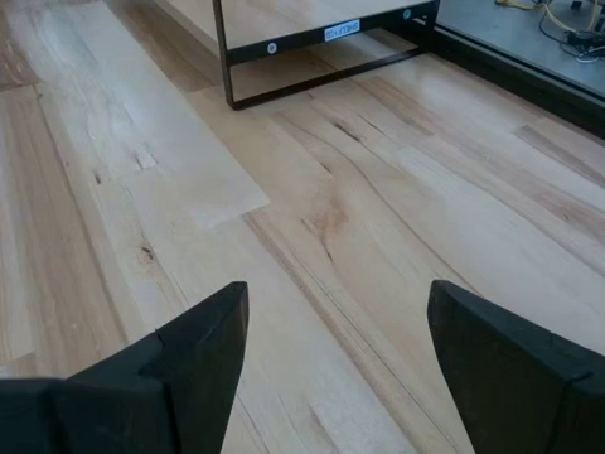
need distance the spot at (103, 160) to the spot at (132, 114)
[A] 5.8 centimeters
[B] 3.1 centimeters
A
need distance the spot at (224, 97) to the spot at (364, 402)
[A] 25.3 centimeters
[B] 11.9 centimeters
A
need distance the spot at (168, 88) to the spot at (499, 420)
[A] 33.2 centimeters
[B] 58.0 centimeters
A
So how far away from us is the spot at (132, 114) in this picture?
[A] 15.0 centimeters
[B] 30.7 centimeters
B
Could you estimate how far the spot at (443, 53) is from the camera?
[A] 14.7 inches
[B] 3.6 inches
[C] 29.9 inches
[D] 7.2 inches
A
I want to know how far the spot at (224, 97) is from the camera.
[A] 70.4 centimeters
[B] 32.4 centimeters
B
